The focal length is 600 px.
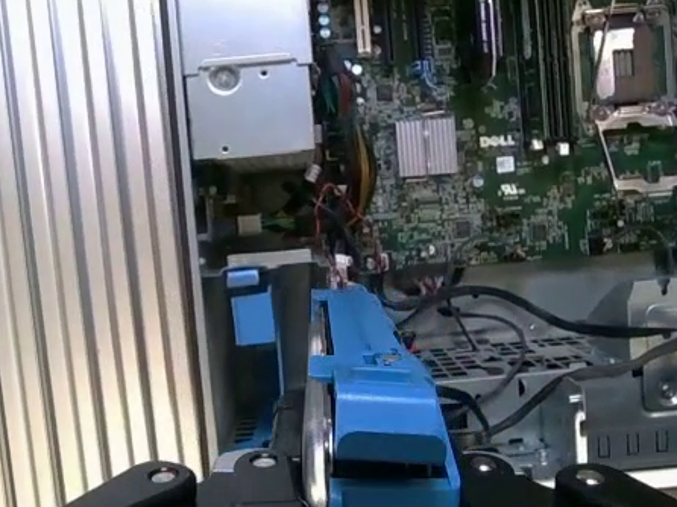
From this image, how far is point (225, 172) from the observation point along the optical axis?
0.344 m

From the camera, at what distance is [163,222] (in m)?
0.474

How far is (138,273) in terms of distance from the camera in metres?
0.476

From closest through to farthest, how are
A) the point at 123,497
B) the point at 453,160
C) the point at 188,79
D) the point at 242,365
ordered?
the point at 123,497 < the point at 188,79 < the point at 242,365 < the point at 453,160

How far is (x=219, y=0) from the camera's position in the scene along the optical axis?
29.8 centimetres

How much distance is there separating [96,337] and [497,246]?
0.325 metres

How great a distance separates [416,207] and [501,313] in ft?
0.356

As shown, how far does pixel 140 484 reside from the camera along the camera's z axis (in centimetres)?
10.0

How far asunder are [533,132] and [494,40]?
0.097 meters

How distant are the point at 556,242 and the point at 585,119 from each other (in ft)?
0.314

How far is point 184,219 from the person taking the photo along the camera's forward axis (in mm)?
310

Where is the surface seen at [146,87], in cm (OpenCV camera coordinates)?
(-15.1, -13.1, 46.2)

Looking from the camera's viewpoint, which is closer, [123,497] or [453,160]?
[123,497]

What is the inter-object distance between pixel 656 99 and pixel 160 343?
42.9 cm

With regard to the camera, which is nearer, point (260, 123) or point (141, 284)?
point (260, 123)

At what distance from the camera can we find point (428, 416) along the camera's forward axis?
0.106 metres

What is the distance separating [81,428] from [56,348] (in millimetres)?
68

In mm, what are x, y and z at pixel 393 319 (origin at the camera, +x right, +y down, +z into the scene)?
(42, 51, 471)

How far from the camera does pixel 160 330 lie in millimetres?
476

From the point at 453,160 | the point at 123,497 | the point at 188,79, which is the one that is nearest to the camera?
the point at 123,497

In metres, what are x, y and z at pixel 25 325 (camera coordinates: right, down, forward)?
(-0.253, 0.058, 0.472)

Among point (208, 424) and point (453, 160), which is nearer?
point (208, 424)

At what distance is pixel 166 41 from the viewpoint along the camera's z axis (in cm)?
29.5
